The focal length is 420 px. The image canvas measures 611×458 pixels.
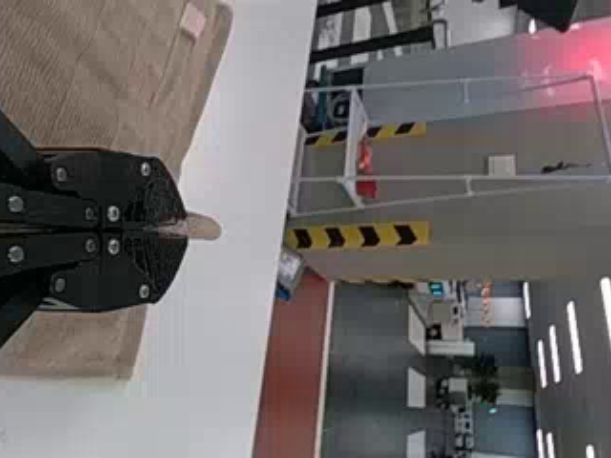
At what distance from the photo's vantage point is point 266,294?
1.449 feet

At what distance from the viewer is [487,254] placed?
7.105ft

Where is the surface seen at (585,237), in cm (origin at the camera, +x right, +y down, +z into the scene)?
(130.7, 4.0, 186.4)

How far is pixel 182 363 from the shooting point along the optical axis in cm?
32.0

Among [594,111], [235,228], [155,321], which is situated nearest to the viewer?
[155,321]

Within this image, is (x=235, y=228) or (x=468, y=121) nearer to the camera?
(x=235, y=228)

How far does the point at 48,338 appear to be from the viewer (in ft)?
0.735

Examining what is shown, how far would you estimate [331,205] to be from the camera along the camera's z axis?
2.274 meters

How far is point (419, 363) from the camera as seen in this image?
7.069 m

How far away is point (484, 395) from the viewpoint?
40.882ft

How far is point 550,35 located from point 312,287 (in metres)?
2.075

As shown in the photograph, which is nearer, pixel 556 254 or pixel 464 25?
pixel 556 254

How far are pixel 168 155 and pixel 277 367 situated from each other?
85.66 inches

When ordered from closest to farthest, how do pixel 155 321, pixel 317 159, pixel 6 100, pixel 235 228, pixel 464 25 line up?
pixel 6 100 → pixel 155 321 → pixel 235 228 → pixel 317 159 → pixel 464 25

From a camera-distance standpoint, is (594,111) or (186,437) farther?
(594,111)

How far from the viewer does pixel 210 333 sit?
35.4 cm

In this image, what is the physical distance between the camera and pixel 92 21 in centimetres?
25.2

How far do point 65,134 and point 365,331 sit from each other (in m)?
3.983

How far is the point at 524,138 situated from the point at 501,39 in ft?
2.335

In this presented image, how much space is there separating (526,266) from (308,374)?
149.1cm

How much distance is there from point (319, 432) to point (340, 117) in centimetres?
210.2

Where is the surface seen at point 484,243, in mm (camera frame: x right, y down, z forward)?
(889, 72, 2021)

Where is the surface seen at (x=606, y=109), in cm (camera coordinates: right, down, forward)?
(146.3, -58.1, 193.0)
